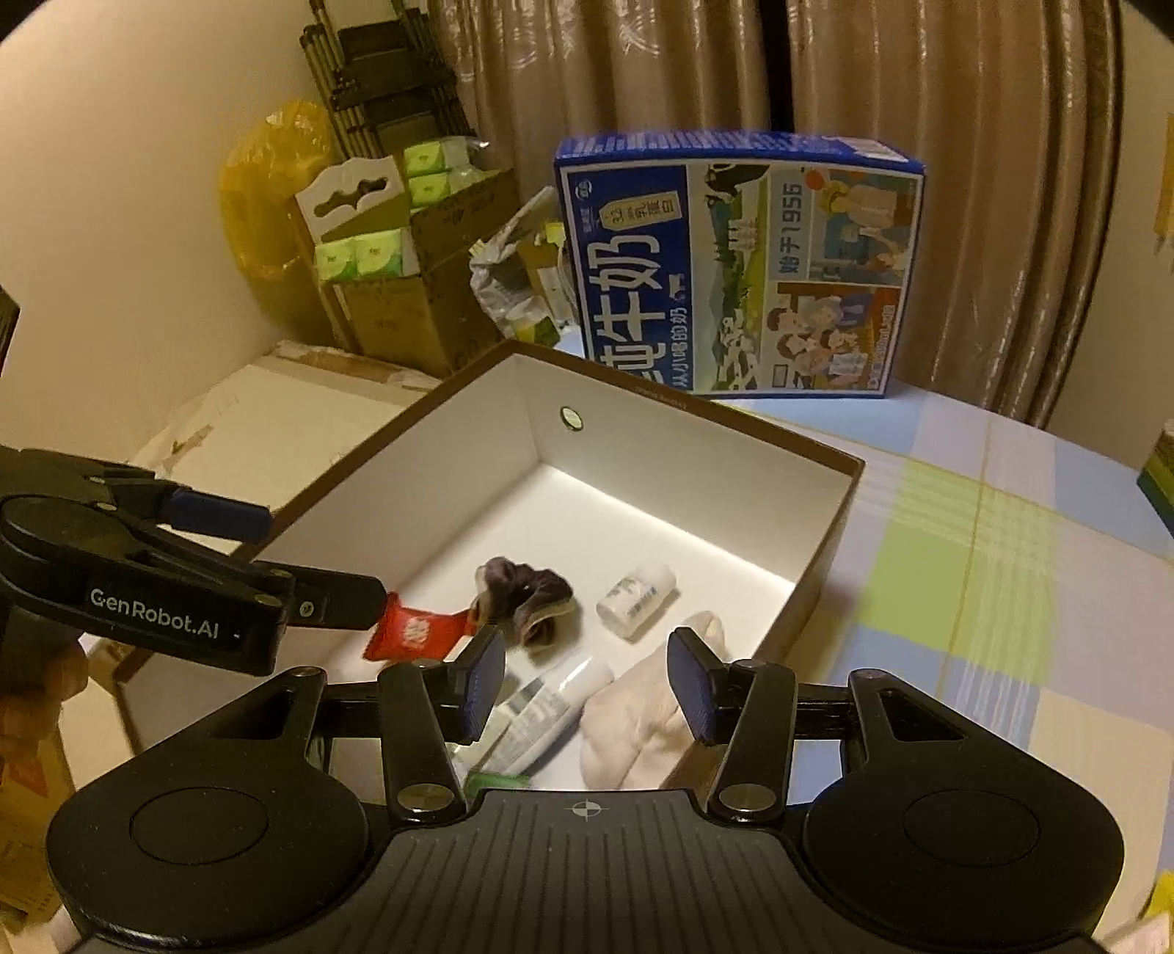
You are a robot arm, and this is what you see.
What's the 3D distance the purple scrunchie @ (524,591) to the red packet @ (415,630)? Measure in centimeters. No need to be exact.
7 centimeters.
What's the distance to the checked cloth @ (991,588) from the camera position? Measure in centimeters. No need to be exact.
30 centimeters.
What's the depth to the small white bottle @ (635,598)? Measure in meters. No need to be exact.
0.32 meters.
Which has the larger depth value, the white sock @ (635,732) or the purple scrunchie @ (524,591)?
The purple scrunchie.
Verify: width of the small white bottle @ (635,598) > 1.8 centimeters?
Yep.
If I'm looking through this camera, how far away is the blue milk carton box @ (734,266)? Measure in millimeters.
379 millimeters.
